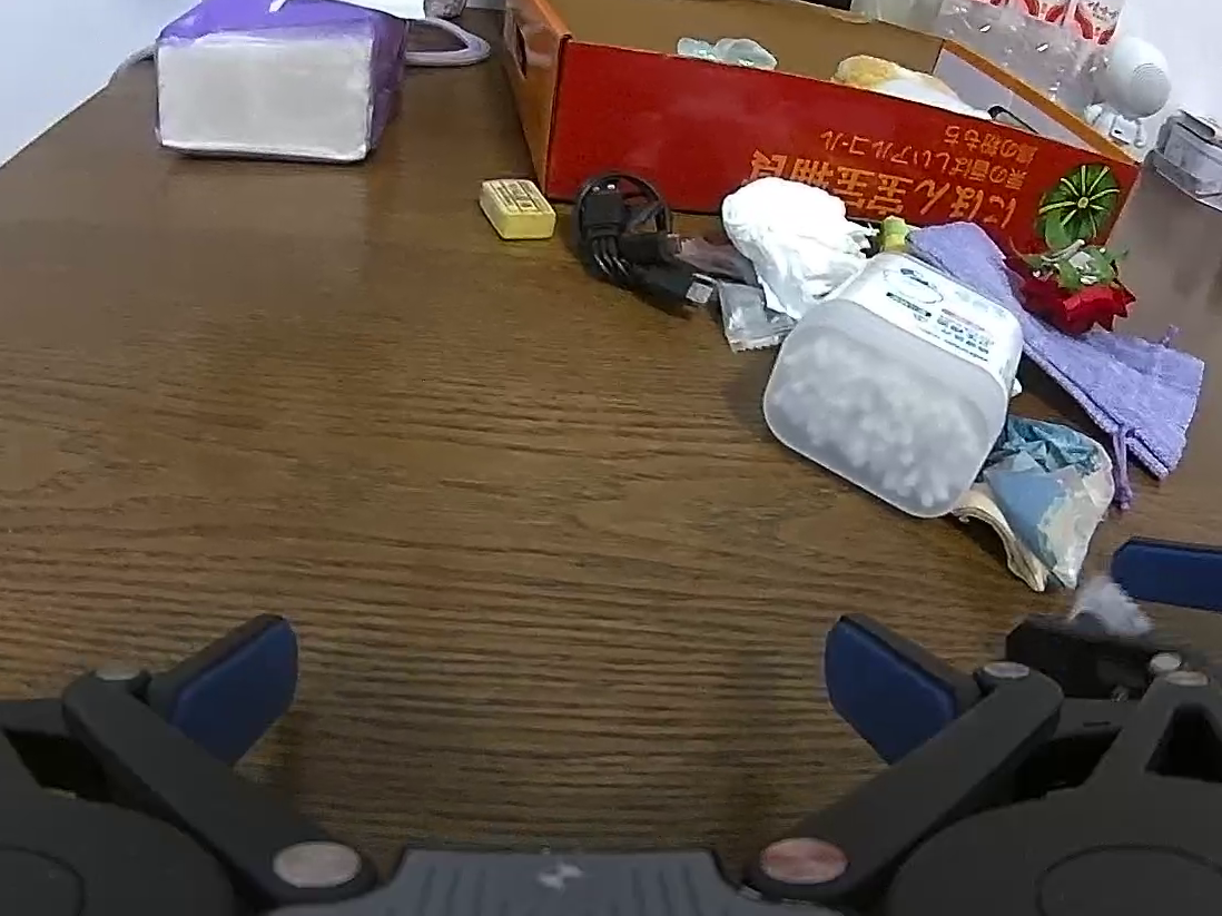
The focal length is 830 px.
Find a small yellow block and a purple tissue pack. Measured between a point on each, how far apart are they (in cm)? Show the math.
Small yellow block: pixel (514, 204), depth ≈ 31.9 cm
Purple tissue pack: pixel (304, 78), depth ≈ 32.8 cm
Difference in the image plane ≈ 11.3 cm
Depth difference = 32.8 - 31.9 = 0.9 cm
Distance = √(difference in the image plane² + depth difference²) = √(11.3² + 0.9²) = 11.3 cm
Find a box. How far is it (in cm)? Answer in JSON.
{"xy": [601, 88], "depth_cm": 31.6}
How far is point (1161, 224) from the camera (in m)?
0.547
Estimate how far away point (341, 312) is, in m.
0.267
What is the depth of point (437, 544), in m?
0.197
